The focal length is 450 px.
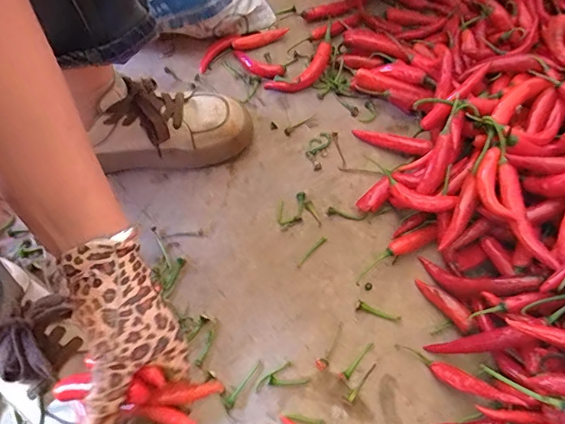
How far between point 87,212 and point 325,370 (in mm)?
272

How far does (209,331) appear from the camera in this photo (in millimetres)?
476

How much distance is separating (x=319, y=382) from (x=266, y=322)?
0.267 ft

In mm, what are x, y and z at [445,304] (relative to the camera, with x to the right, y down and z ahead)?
(165, 93, 450)

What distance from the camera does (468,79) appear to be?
1.807ft

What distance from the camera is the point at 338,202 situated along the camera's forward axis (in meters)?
0.529

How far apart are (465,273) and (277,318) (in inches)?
8.02

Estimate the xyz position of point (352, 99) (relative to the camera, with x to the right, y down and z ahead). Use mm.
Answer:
(93, -149, 595)

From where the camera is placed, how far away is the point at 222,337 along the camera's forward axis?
47.2cm

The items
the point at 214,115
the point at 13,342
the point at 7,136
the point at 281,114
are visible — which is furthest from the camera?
the point at 281,114

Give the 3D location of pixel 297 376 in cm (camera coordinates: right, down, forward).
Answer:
(1.5, 16.4, 44.9)

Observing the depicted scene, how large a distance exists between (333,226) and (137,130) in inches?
9.81

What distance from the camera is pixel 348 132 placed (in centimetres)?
57.3

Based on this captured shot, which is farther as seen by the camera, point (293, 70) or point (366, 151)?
point (293, 70)

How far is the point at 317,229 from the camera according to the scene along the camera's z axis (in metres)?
0.518

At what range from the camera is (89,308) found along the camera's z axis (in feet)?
0.996

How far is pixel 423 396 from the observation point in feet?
1.407

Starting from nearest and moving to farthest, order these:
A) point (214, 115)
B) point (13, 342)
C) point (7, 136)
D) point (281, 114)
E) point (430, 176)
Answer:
point (7, 136) → point (13, 342) → point (430, 176) → point (214, 115) → point (281, 114)

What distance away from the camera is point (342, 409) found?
431 millimetres

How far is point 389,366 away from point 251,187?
259 mm

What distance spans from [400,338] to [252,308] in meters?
0.157

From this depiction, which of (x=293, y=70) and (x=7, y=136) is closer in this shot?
(x=7, y=136)
